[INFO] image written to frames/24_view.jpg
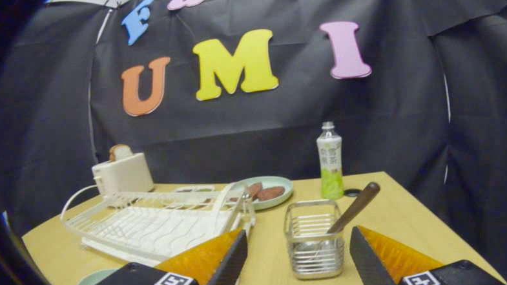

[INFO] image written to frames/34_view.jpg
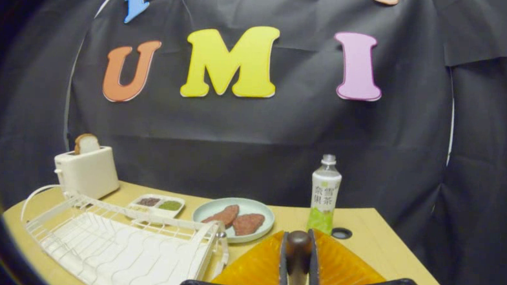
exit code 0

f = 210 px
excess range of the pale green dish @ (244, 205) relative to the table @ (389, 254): 27 cm.
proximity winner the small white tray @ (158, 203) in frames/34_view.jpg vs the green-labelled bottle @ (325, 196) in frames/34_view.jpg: The green-labelled bottle.
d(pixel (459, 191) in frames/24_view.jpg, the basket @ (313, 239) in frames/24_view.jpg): 73 cm.
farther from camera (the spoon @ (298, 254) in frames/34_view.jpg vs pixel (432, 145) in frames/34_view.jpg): Pixel (432, 145) in frames/34_view.jpg.
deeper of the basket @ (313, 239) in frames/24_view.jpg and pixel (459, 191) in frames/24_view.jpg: Pixel (459, 191) in frames/24_view.jpg.
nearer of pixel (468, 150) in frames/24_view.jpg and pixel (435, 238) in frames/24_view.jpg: Pixel (435, 238) in frames/24_view.jpg.
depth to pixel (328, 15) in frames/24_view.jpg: 66 cm.
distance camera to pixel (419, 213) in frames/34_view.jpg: 57 cm.
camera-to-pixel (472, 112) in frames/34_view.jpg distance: 39 cm.
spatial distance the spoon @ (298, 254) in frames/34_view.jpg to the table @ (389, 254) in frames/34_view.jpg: 39 cm.
